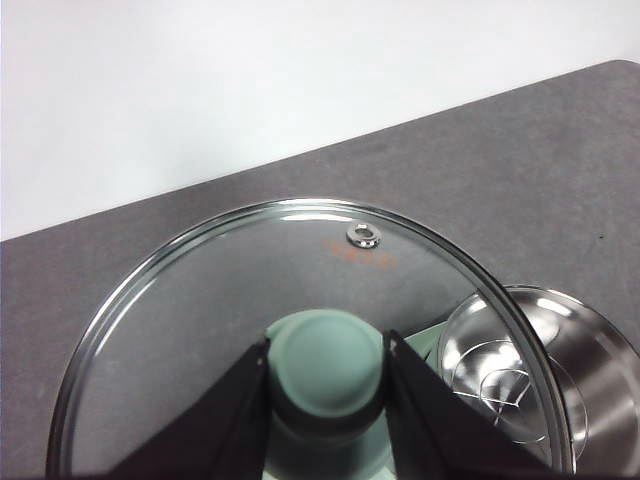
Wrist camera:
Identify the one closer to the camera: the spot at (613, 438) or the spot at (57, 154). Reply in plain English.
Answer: Should be the spot at (613, 438).
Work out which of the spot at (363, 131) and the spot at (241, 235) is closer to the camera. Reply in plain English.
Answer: The spot at (241, 235) is in front.
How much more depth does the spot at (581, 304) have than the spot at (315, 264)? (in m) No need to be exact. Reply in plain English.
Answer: Estimated 0.19 meters.
